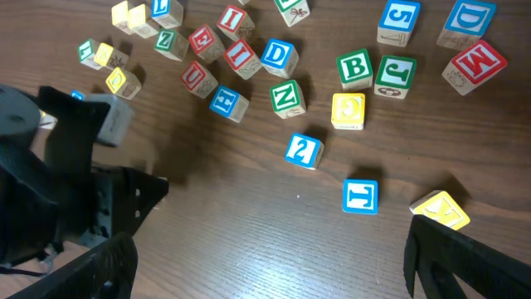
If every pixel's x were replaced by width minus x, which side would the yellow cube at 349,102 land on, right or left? left
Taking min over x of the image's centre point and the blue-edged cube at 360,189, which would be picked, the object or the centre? the centre
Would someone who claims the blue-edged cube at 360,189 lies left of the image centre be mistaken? yes
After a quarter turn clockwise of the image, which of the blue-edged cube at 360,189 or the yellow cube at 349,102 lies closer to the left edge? the blue-edged cube
